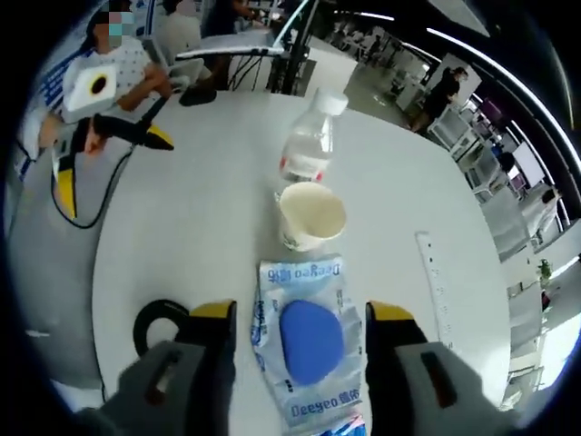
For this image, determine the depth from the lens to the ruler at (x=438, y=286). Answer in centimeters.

roughly 29.1cm

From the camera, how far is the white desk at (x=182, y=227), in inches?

roughly 8.9in

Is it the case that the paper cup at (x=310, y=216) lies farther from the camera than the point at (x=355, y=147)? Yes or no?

no

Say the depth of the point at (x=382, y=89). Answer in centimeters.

roughly 344.8cm

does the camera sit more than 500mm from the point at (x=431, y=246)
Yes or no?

no

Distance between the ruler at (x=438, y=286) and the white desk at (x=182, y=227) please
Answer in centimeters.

roughly 46.5cm

